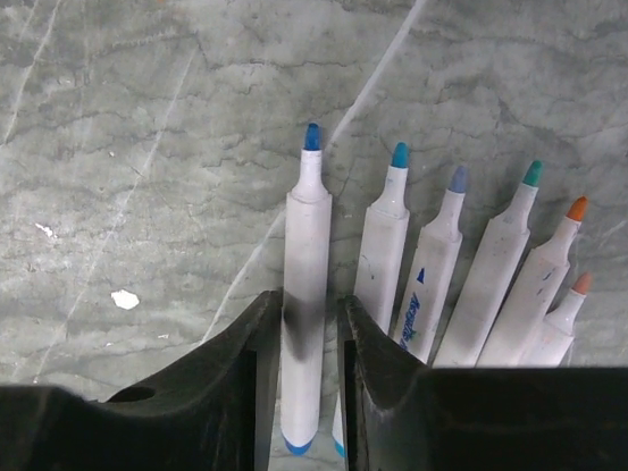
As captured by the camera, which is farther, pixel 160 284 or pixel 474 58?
pixel 160 284

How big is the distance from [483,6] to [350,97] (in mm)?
41

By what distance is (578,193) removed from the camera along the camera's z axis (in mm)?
148

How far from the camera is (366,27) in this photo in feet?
0.42

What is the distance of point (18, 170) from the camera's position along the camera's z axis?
0.445ft

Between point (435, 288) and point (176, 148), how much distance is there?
3.33 inches

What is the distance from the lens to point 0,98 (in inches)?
5.05

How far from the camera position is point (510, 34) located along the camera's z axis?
0.425 ft

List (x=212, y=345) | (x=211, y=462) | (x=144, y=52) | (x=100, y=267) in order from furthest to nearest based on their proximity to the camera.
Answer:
(x=100, y=267) → (x=144, y=52) → (x=212, y=345) → (x=211, y=462)

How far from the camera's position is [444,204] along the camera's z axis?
0.14m

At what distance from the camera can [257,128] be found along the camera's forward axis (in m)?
0.14

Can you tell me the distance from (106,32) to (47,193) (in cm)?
4.7

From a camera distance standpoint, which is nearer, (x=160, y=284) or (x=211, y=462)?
(x=211, y=462)

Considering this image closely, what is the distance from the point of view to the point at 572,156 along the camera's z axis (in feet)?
0.47

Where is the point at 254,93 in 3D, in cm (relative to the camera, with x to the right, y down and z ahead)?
(-1.6, -3.7, 13.2)

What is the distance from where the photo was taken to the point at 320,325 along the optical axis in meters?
0.15

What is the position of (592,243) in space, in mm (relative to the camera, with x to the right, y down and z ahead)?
(90, 3, 155)

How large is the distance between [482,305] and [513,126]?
0.06m

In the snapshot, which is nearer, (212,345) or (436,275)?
(212,345)

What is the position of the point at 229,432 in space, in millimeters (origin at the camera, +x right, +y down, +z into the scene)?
(-12, 28, 70)

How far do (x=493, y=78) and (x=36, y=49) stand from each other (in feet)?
0.39

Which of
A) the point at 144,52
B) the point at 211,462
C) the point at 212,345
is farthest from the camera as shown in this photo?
the point at 144,52

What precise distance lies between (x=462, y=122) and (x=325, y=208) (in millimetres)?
46
